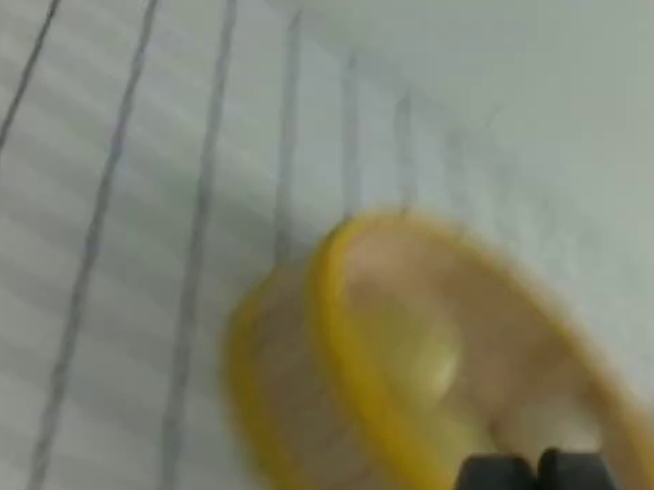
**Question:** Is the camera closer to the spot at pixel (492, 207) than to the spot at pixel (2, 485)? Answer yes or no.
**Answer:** no

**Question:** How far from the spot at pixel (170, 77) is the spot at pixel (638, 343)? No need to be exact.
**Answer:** roughly 45 cm

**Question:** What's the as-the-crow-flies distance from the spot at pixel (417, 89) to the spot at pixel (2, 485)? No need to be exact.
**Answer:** roughly 51 cm

